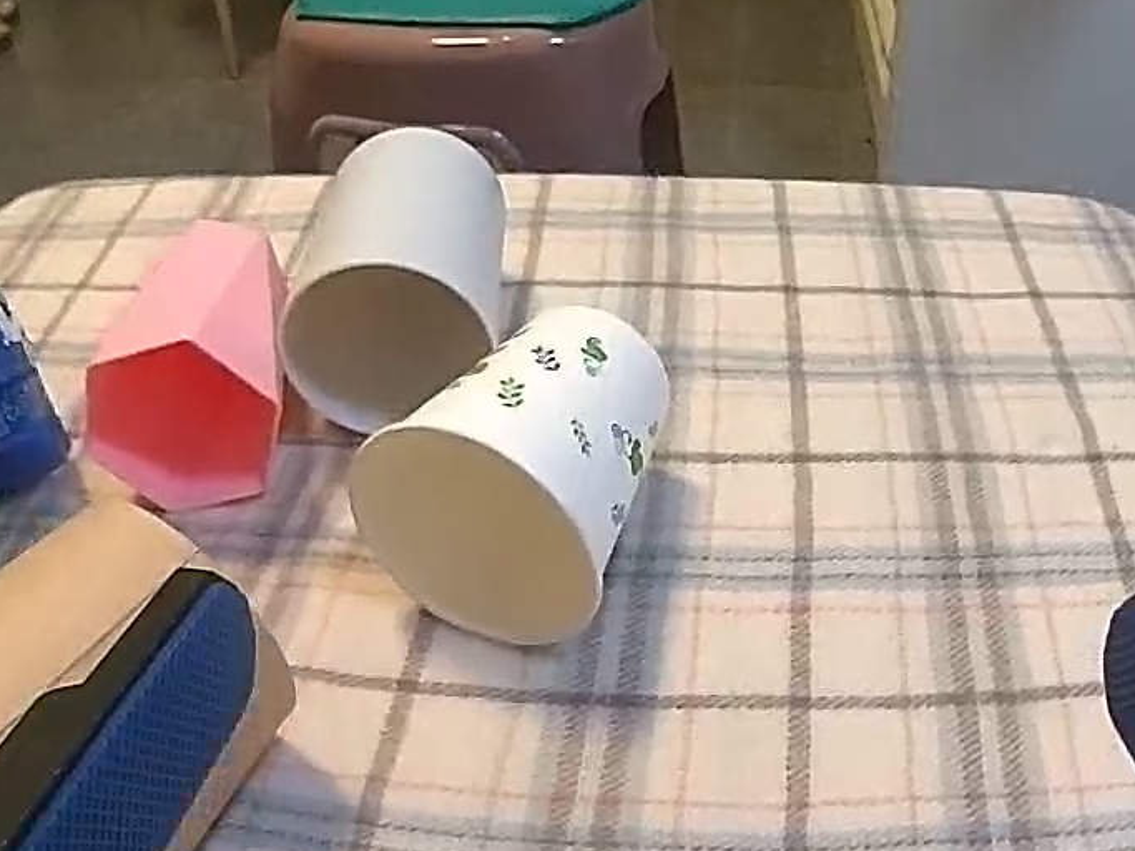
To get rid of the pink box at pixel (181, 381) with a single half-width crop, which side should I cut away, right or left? Left
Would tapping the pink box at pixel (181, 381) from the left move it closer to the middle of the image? Yes
